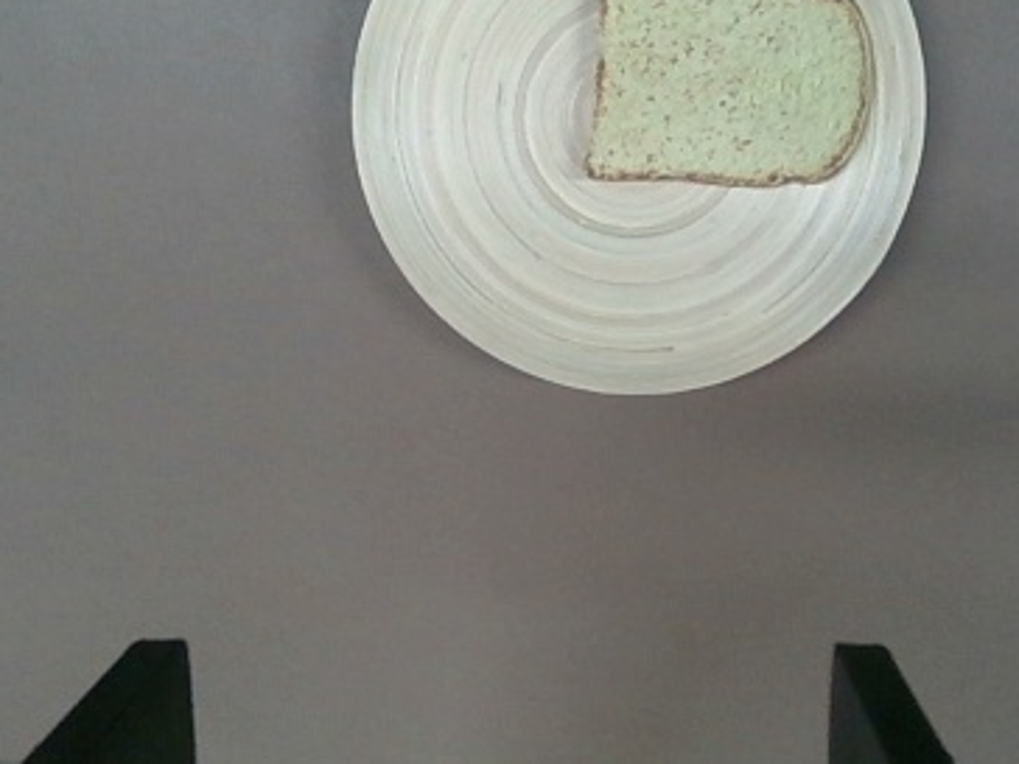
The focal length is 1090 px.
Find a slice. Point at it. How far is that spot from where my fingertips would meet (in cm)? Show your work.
Where the fingertips would meet: at (511, 707), depth ≈ 16.4 cm
Slice: at (729, 74), depth ≈ 57.0 cm
Ahead = object depth − fingertip depth = 57.0 − 16.4 = 40.6 cm
Right of the fingertips ≈ 8.9 cm
Down from the fingertips ≈ -18.0 cm
Straight-line distance = √(ahead² + right² + down²) = √(40.6² + 8.9² + (-18.0)²) = 45.3 cm
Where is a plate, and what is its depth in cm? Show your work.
Location: (611, 286)
Opposite edges: (354, 104), (925, 104)
Size in the image = 925 − 354 = 571 px
True size ≈ 30.1 cm
Depth = focal length × true size ÷ size in the image = 1090 × 30.1 ÷ 571 = 57.5 cm
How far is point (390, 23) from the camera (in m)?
0.575
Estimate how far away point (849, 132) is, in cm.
56.4
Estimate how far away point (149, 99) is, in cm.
61.7
